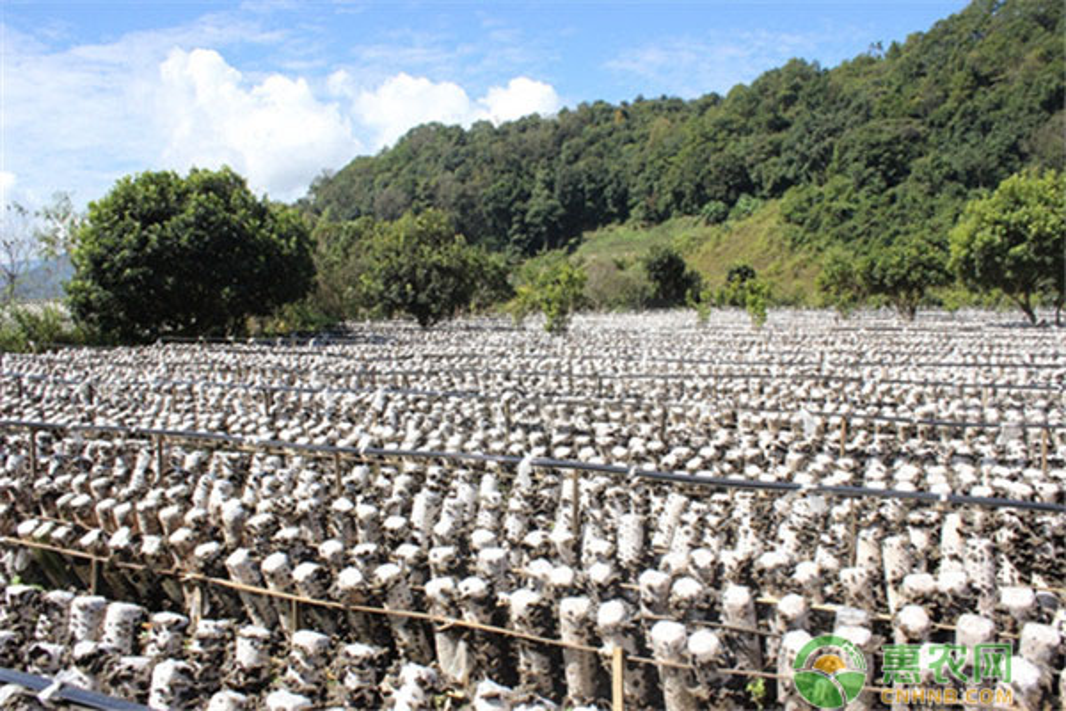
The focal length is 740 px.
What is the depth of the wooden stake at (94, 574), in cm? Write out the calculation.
Opposite edges: (95, 559), (93, 594)
Physical size ≈ 27.2 cm
Size in the image = √((95 - 93)² + (594 - 559)²) = 35 px
Distance = focal length · physical size / size in the image = 740 · 27.2 / 35 = 575.1 cm
